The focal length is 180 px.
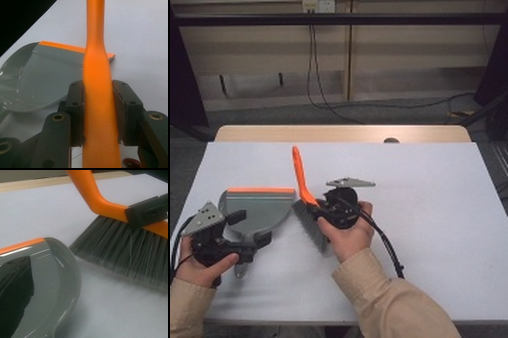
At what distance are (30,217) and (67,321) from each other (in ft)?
0.672

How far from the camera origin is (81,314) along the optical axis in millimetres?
187

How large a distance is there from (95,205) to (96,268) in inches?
3.36

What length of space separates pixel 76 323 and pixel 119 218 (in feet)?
0.391

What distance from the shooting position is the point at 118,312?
194 millimetres

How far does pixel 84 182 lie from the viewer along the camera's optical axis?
19.2 centimetres

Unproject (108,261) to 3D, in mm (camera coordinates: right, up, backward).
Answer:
(29, -9, -210)

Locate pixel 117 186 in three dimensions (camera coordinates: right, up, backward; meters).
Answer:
(0.096, 0.195, -0.505)

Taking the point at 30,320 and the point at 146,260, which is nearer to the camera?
the point at 30,320

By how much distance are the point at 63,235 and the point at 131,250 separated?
125 millimetres

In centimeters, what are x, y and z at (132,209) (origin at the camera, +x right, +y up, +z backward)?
(4.9, 4.5, -18.0)

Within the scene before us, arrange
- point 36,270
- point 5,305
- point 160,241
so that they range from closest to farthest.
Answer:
point 5,305 < point 160,241 < point 36,270

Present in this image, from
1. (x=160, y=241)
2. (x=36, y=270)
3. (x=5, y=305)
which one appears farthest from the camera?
(x=36, y=270)

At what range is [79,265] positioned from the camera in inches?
9.50

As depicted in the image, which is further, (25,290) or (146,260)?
(146,260)

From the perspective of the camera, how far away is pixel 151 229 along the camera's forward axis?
189mm

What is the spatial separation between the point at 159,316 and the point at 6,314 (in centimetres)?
17.7

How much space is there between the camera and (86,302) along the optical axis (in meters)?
0.199

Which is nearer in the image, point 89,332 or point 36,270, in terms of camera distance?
point 89,332

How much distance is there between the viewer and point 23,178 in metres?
1.476

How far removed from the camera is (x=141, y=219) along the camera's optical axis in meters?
0.179

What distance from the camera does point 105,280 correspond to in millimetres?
228
